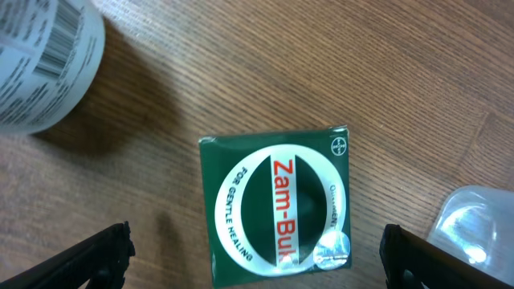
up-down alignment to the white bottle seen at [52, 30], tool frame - 6.9 centimeters up
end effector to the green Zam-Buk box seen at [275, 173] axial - 1.7 centimeters
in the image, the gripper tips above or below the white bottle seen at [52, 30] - below
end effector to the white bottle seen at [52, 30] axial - 1.5 centimeters
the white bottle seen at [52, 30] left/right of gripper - left
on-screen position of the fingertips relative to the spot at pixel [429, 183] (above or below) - below
